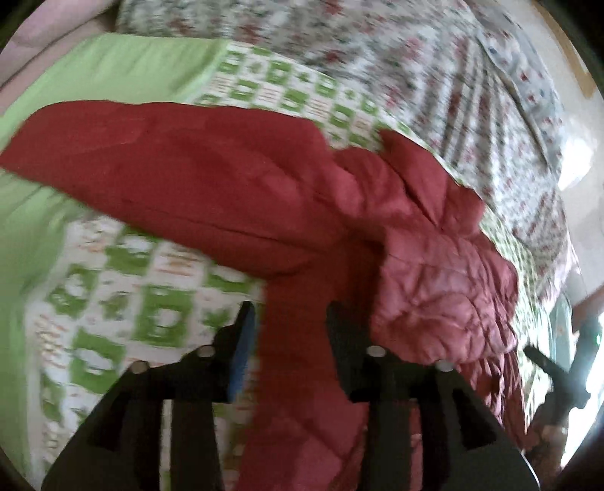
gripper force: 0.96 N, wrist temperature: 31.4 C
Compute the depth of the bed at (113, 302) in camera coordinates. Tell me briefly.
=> Around 127 millimetres.
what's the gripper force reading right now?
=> 0.96 N
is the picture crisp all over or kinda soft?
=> kinda soft and blurry
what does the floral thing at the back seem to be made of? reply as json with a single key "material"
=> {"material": "fabric"}
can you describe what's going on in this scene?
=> a dark red padded garment is spread out over a green and white patterned sheet, with one sleeve stretched off to the left. black gripper fingers reach in from the bottom of the view, and there's a bunched-up floral fabric behind the garment.
